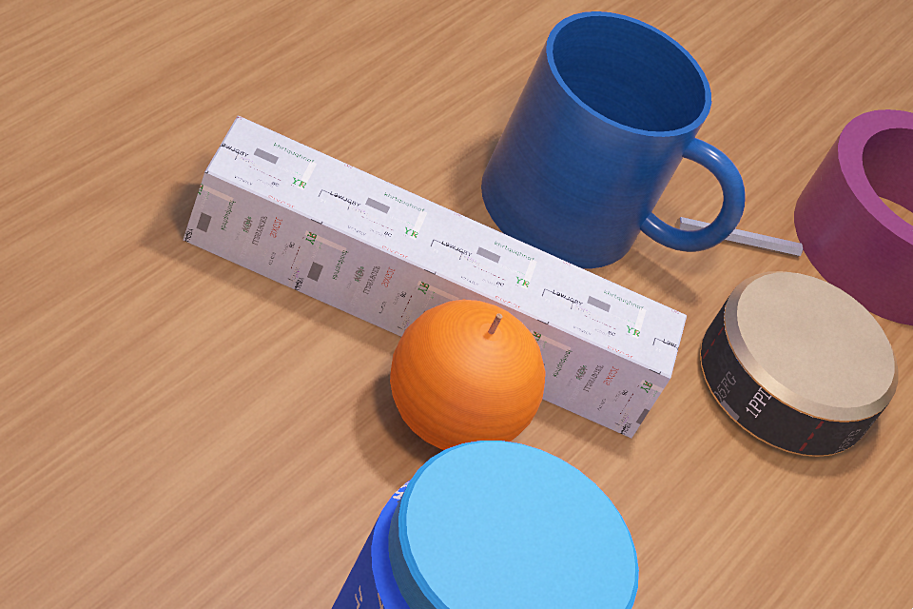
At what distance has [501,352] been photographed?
2.404 ft

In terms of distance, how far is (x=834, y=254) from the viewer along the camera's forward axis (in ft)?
2.966

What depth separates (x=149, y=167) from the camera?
32.13 inches

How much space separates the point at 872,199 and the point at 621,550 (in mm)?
346

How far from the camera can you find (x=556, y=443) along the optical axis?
78.8 centimetres

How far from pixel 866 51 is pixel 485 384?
16.94 inches

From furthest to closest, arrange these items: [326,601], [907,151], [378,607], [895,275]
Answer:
1. [907,151]
2. [895,275]
3. [326,601]
4. [378,607]

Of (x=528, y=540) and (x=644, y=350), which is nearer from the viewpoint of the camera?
(x=528, y=540)

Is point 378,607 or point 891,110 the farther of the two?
point 891,110

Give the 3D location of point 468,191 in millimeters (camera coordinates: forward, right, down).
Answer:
(872, 6, -53)

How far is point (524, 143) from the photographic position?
0.833 m

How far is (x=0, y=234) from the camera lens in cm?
76.5

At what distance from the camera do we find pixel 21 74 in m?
0.828

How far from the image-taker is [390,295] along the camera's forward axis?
78.3 cm

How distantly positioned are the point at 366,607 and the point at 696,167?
41.0 cm

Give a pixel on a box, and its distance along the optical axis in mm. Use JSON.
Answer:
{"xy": [427, 265], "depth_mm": 769}

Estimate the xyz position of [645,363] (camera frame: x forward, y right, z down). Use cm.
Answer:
(77.3, 7.8, 2.5)

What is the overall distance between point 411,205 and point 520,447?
0.656 feet
